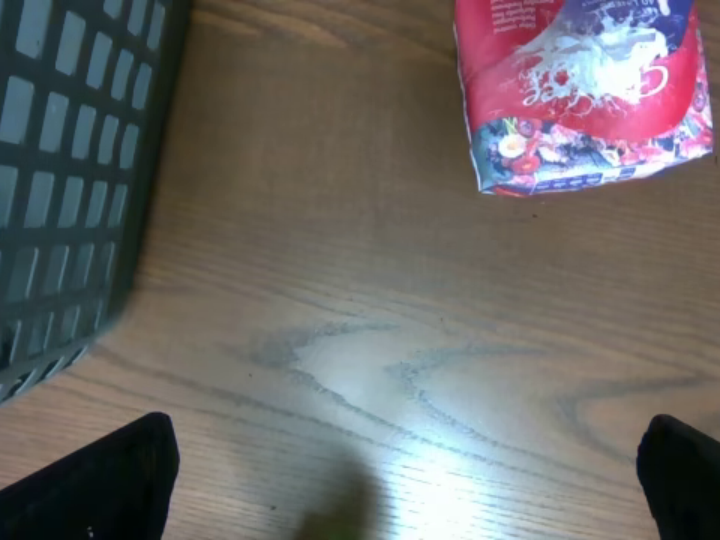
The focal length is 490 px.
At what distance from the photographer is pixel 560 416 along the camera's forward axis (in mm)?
325

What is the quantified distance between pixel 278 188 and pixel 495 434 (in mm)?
229

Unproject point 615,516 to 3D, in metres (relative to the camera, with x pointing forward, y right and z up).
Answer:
(0.324, 0.179, -0.173)

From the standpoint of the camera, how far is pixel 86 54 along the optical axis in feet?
0.80

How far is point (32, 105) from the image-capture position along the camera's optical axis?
0.22 m

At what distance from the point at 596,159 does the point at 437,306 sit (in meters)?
0.14

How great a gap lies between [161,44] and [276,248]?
145 millimetres

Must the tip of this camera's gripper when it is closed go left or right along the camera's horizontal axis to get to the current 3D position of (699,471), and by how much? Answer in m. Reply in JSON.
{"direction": "right", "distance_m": 0.046}

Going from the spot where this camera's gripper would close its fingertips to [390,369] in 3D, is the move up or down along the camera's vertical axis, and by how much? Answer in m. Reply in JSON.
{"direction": "down", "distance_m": 0.036}

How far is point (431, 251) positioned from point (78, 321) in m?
0.22

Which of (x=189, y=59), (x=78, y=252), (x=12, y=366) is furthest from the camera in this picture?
(x=189, y=59)

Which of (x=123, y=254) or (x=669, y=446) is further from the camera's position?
(x=123, y=254)

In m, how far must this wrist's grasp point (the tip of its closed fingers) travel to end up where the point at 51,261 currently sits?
0.24

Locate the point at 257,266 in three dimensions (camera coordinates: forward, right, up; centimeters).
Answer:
(35.1, -7.1, 0.3)

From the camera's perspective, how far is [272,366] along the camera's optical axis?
0.35 m

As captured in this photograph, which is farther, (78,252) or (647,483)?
(78,252)

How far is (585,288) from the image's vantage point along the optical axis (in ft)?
1.04

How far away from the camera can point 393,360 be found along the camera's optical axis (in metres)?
0.34

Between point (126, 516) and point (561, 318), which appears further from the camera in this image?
point (561, 318)

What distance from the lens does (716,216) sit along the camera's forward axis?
0.991 feet

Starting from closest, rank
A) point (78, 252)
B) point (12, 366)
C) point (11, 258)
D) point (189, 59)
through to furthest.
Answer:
point (11, 258)
point (12, 366)
point (78, 252)
point (189, 59)

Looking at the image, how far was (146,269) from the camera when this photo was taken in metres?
0.36

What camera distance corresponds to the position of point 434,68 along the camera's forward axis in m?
0.33

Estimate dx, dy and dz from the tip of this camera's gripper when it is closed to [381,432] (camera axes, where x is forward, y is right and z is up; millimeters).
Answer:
(250, 8, -81)

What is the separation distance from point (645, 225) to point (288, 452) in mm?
294

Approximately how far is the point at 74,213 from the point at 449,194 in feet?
0.72

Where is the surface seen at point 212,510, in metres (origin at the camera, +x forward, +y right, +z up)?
(0.368, -0.108, -0.178)
